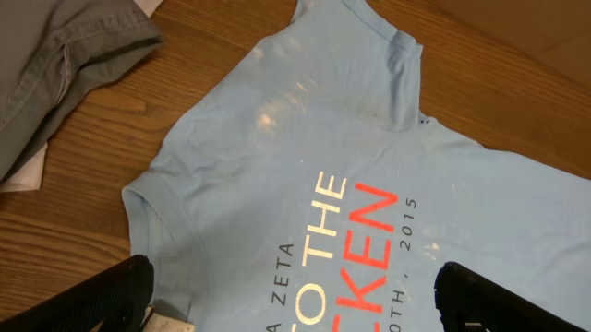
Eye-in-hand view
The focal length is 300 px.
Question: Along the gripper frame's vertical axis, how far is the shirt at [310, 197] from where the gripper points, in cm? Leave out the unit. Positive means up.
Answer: -9.3

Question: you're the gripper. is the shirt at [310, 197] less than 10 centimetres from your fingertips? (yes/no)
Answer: No

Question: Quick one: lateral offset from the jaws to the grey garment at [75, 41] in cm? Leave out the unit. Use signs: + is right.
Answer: -15.6

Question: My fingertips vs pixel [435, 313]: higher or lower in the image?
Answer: Higher

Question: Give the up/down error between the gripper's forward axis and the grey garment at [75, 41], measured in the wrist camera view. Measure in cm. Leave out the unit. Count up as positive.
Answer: 5.9

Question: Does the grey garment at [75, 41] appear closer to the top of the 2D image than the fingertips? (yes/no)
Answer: Yes

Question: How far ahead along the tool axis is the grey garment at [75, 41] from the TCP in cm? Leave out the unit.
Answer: 15.6

